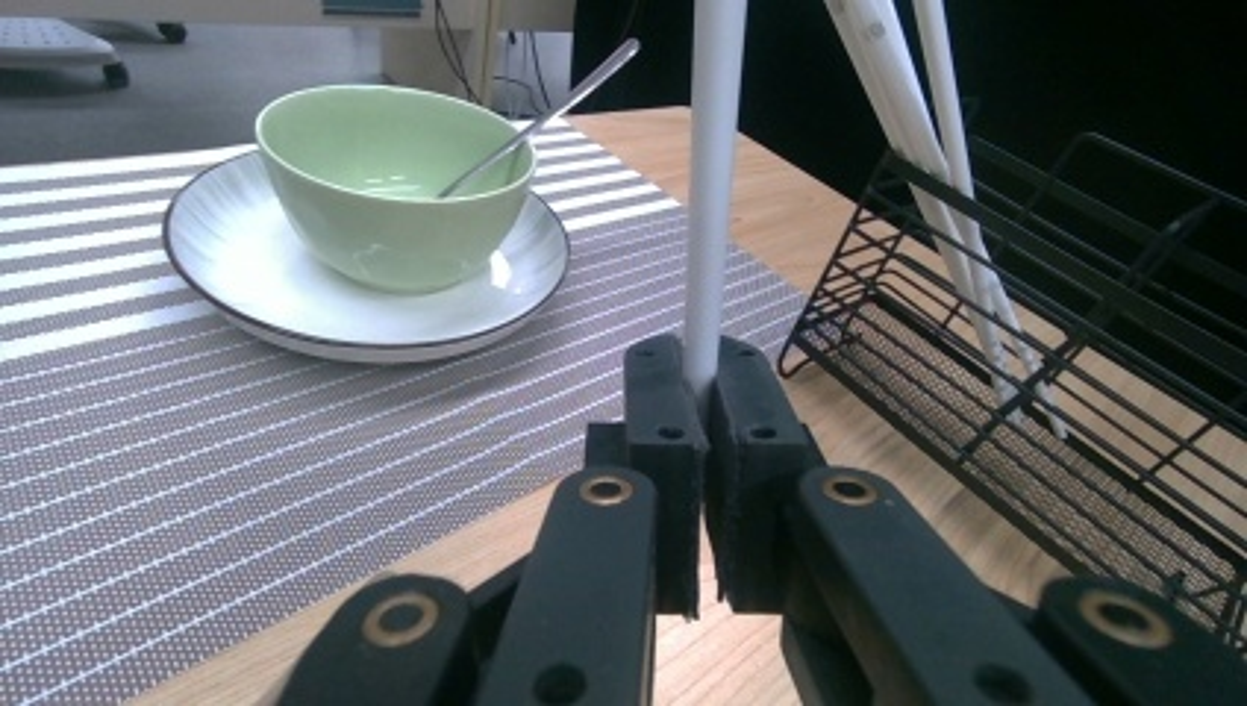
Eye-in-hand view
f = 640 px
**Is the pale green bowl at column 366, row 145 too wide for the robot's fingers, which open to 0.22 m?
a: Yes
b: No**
b

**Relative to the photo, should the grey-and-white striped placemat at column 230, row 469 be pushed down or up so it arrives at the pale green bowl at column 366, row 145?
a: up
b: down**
a

